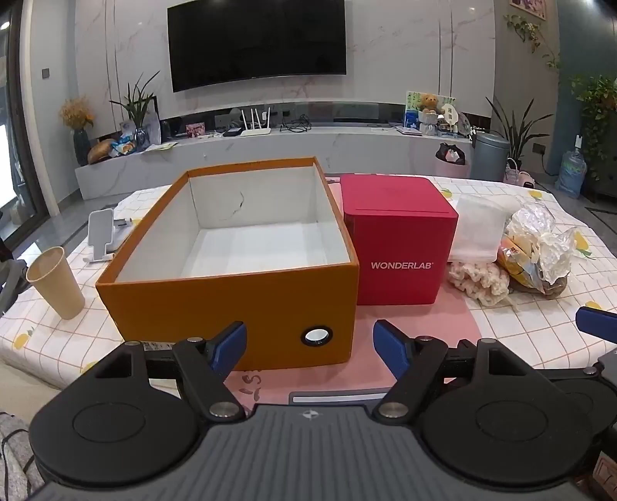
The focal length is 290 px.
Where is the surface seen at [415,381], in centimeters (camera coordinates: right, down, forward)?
(2.9, 3.4, 7.1)

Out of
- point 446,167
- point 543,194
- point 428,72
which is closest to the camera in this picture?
point 543,194

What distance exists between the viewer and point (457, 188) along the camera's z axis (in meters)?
0.624

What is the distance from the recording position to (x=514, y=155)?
1.697 meters

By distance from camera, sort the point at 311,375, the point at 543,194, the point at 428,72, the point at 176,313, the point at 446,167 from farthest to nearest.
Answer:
the point at 428,72, the point at 446,167, the point at 543,194, the point at 311,375, the point at 176,313

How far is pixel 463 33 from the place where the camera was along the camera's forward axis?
1.368 metres

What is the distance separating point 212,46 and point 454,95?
1.715m

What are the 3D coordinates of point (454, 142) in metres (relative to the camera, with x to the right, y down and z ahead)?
(0.958, -0.770, 1.634)

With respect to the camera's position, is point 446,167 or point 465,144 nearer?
point 446,167

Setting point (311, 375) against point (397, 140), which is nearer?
point (311, 375)

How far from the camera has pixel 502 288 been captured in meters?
0.288

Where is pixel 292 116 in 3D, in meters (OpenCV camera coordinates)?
(-0.123, -0.995, 1.841)

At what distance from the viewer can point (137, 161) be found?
1730 millimetres

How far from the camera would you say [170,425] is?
52mm

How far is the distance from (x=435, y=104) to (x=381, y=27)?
66.1 centimetres

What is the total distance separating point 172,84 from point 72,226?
1.207 metres

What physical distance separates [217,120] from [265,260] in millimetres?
1839

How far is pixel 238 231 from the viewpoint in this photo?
1.547 feet

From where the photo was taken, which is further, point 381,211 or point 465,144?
point 465,144

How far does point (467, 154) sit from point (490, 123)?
509mm

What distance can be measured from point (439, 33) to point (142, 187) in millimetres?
2430

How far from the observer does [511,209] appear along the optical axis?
1.263ft

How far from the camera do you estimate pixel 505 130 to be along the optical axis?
169.4cm
